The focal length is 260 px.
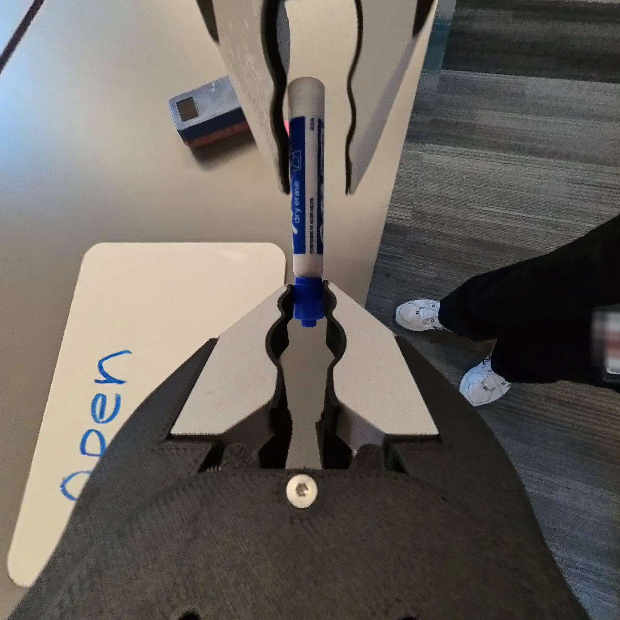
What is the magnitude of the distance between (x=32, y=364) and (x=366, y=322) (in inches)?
14.07

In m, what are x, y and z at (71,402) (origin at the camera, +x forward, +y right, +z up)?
(0.257, -0.235, -0.091)

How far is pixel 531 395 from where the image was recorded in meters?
0.882

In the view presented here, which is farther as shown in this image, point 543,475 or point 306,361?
point 543,475

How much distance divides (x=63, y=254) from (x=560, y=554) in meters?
1.398

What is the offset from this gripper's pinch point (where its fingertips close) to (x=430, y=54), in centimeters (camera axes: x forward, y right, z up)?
(107.3, 56.9, 119.2)

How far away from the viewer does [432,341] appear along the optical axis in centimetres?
95.3

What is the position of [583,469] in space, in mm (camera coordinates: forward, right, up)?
(824, 865, -504)

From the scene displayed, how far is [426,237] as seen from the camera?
1.040m

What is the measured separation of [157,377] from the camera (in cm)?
25.3

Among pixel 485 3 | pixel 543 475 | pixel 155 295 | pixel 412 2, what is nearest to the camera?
pixel 412 2

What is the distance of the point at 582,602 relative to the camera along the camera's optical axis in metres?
0.754

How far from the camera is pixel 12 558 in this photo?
9.12 inches

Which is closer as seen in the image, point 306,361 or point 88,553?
point 88,553

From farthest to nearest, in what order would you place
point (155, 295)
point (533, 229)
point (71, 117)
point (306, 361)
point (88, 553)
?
point (533, 229), point (71, 117), point (155, 295), point (306, 361), point (88, 553)

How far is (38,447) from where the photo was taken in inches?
9.87

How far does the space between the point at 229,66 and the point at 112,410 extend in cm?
29.0

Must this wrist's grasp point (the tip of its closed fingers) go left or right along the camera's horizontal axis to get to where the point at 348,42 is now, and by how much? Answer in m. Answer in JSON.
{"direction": "right", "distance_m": 0.049}

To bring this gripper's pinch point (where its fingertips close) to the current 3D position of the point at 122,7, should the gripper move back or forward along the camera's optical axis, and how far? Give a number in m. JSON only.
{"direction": "forward", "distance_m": 0.228}

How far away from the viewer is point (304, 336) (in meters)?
0.249

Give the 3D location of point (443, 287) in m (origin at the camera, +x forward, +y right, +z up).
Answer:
(0.990, 0.507, 0.084)

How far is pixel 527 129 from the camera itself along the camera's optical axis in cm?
109.1

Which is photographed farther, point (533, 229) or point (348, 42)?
point (533, 229)

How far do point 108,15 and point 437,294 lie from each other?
1.057 m

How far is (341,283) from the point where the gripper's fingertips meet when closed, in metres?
0.110

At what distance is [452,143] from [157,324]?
4.450 ft

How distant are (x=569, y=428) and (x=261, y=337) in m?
1.210
